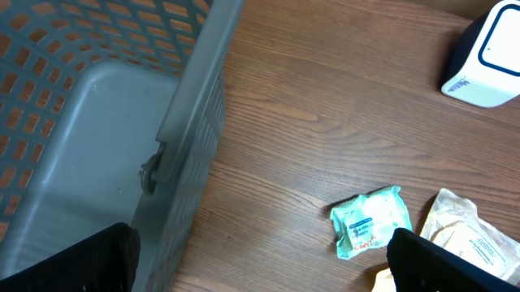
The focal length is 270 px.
The longest visible dimension of the packet near [367, 217] is four inches.
Width-wise, the packet near [367, 217] comes in at three inches.
